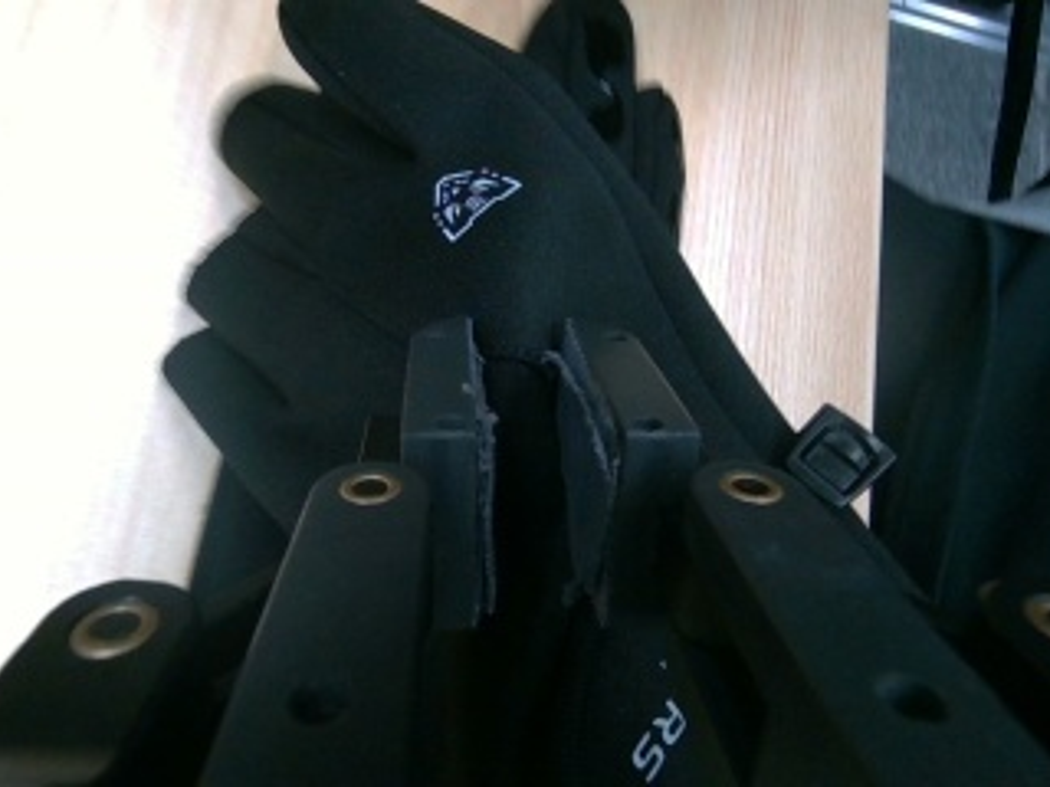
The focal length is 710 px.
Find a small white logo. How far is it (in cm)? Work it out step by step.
Position in the image: (470, 188)
Endpoints: (436, 218), (493, 174)
Span in pixels = √((493 - 436)² + (218 - 174)²) = 72 px
True span ≈ 1.0 cm
Distance from the camera = focal length × true span / span in pixels = 710 × 1.0 / 72 = 9.9 cm
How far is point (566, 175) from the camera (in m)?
0.101
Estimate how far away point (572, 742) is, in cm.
10.2
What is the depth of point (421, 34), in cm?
11.2
